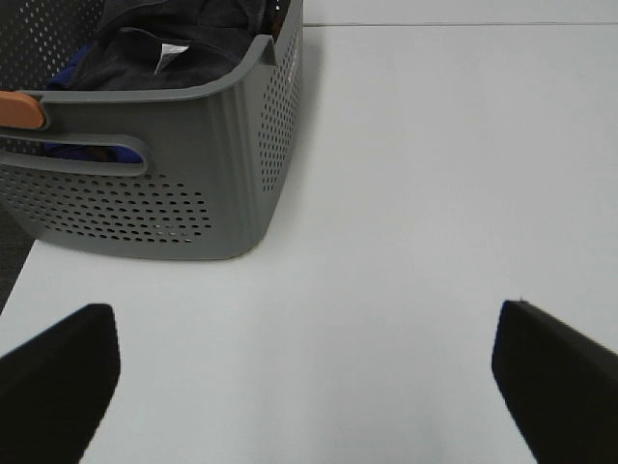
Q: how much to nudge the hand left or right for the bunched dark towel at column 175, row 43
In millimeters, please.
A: left by 122 mm
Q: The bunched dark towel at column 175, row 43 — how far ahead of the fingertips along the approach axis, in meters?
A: 0.391 m
